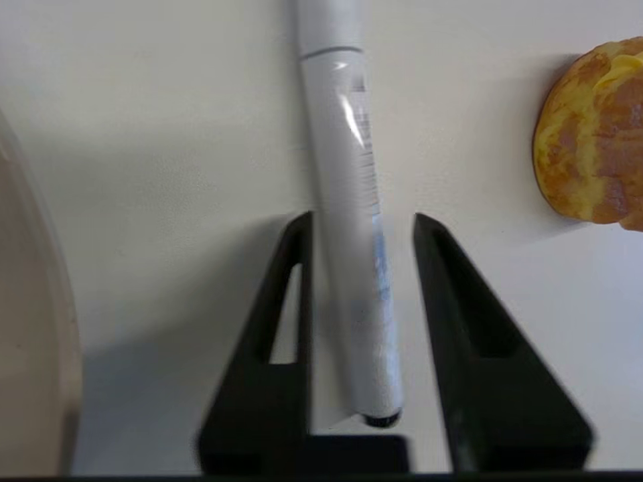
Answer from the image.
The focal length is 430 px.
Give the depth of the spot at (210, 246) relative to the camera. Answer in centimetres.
12.6
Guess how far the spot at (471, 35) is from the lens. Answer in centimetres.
16.4
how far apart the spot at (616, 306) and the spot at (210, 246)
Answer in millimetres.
210
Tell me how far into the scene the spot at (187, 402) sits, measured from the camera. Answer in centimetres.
12.5
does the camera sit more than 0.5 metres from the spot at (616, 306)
no
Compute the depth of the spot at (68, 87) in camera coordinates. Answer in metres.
0.107
